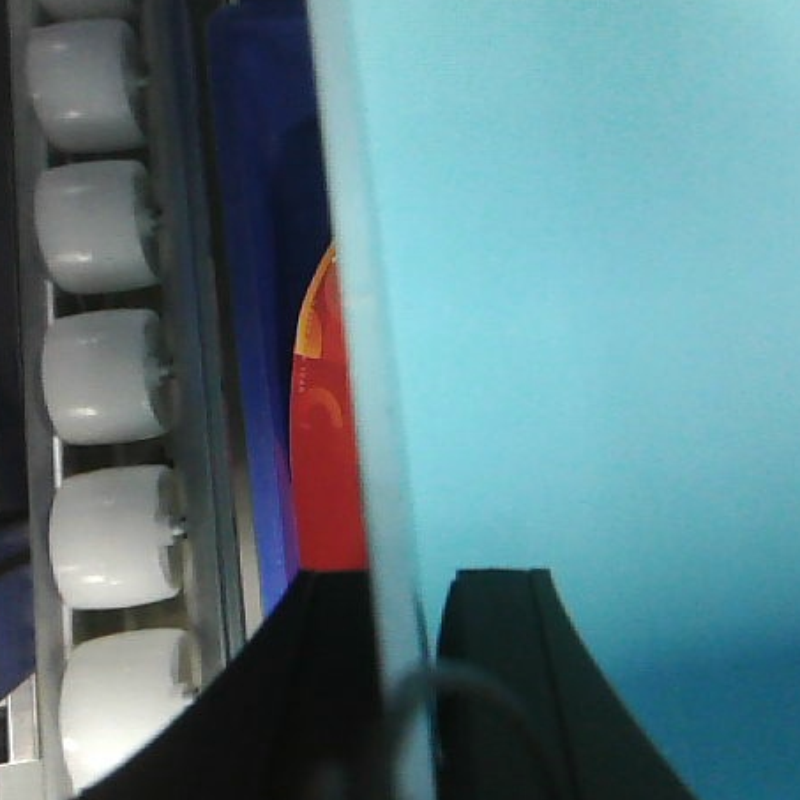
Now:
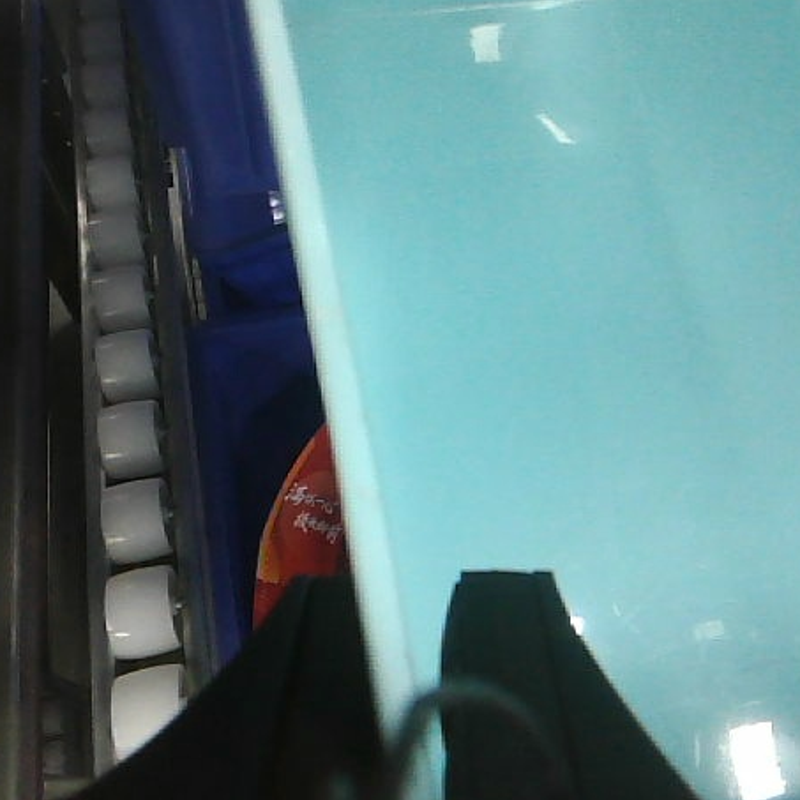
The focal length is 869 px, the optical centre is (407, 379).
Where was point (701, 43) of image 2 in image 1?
out of view
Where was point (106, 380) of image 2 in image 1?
[67, 247]
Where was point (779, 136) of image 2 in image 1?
out of view
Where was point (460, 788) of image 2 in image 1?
on the gripper
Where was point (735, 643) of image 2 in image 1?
out of view
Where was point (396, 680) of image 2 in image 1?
moved
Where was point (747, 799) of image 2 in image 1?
out of view
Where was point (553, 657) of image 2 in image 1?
on the gripper
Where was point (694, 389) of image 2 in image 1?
out of view
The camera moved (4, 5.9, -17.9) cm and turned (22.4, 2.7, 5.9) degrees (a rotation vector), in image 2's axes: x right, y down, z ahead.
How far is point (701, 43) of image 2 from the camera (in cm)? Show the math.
Match in image 1: out of view, so can't triangulate
Estimated depth ≈ 23.7 cm
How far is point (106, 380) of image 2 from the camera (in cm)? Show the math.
Match in image 1: (67, 247)
Lens distortion: small
Corrected for the turn = (67, 247) rotated by (-22.4, -2.7, -5.9) degrees = (15, 632)
Parallax in y = 632 − 380 = 252 px
Pixels from centre = 632 − 379 = 253 px
Depth = (focal length × move down − pixels from centre × move ahead) ÷ parallax = (869 × 5.9 − 253 × (-17.9)) ÷ 252 = (5127.1 − (-4528.7)) ÷ 252 = 9655.8 ÷ 252 = 38.3 cm
